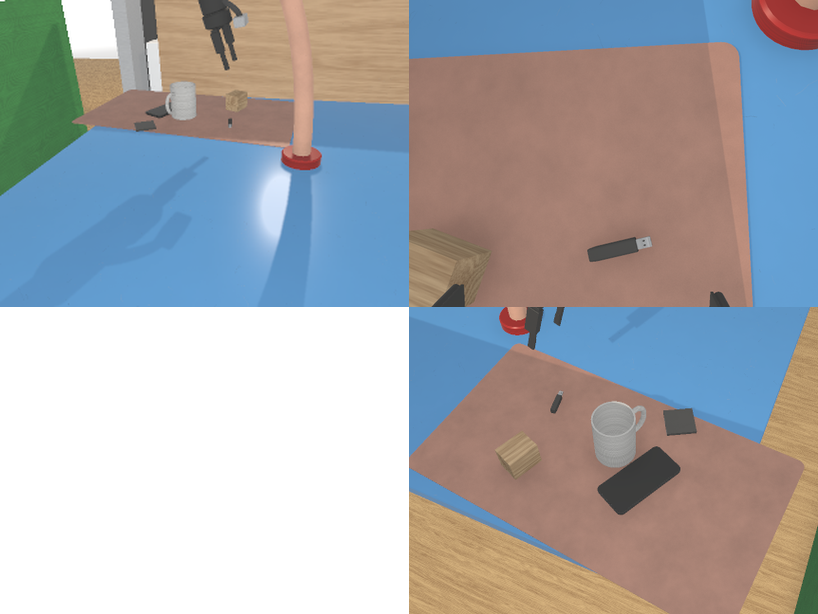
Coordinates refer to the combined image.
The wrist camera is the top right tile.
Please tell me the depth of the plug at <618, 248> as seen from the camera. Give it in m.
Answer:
Roughly 0.257 m.
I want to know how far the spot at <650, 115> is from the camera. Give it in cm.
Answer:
Its depth is about 28.4 cm.
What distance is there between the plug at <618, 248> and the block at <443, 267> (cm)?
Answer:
The distance is about 13.1 cm.
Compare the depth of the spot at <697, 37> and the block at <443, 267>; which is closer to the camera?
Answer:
I'd say the block at <443, 267>.
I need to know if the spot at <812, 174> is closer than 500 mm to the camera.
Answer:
yes
